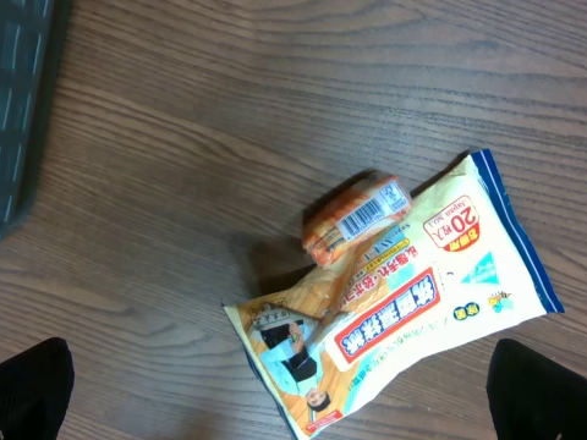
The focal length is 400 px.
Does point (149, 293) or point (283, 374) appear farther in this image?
point (149, 293)

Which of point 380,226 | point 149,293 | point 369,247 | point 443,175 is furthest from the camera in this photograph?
point 149,293

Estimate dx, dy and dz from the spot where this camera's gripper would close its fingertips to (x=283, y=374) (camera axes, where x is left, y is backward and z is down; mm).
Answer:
(2, -176, 72)

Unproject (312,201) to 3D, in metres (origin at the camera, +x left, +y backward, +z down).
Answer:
(-0.014, -0.307, -0.015)

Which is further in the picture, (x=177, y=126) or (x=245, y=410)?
(x=245, y=410)

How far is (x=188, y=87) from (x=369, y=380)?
26.3 centimetres

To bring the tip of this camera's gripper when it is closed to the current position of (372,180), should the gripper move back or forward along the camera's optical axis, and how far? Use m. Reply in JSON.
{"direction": "forward", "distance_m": 0.188}

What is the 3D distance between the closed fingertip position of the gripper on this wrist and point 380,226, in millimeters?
176

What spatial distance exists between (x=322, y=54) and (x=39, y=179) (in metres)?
0.24

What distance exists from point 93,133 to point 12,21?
9.9 centimetres

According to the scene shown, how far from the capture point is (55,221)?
1.031 ft

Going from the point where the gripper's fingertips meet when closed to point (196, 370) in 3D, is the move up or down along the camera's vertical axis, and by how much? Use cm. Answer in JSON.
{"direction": "down", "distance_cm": 9.6}

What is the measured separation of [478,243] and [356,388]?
14.0 cm

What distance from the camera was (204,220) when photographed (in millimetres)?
312

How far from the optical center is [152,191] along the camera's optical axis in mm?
308

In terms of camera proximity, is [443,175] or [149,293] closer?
[443,175]

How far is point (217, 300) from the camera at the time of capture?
0.32 metres

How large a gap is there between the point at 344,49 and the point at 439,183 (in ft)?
0.39

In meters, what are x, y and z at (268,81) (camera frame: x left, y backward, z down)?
(0.019, -0.292, -0.102)

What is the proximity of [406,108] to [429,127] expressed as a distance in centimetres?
2.2

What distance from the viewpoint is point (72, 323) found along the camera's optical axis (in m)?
0.33

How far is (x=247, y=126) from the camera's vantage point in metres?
0.30

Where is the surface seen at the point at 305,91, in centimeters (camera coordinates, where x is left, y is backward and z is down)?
(-0.8, -29.2, -9.5)

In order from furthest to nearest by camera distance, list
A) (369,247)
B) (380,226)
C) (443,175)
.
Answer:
(443,175) > (369,247) > (380,226)

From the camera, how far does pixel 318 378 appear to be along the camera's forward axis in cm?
27.6

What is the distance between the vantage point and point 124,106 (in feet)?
0.97

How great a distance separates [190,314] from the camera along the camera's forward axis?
1.073 feet
